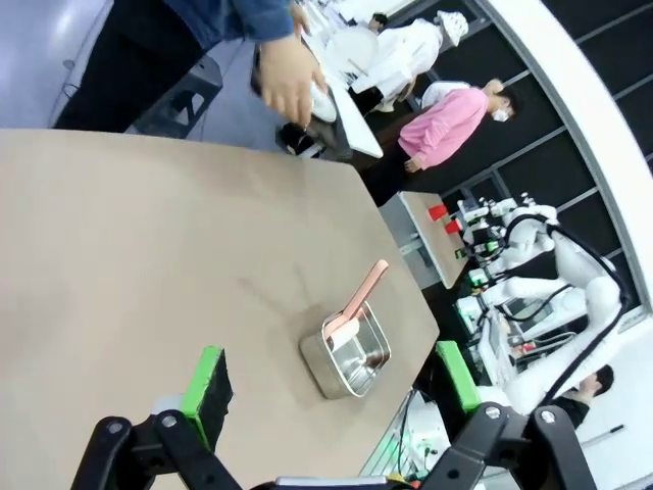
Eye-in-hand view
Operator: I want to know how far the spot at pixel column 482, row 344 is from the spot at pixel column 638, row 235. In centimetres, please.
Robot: Around 314.7 cm
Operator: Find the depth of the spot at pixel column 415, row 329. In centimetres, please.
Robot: Around 95.1 cm
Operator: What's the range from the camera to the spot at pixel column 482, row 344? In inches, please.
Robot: Around 75.8 in
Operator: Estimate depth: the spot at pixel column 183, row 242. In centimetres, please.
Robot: Around 45.5 cm
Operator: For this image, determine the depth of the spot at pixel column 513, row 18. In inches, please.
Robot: Around 136.4 in
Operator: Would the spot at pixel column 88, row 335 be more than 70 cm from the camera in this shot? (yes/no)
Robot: No
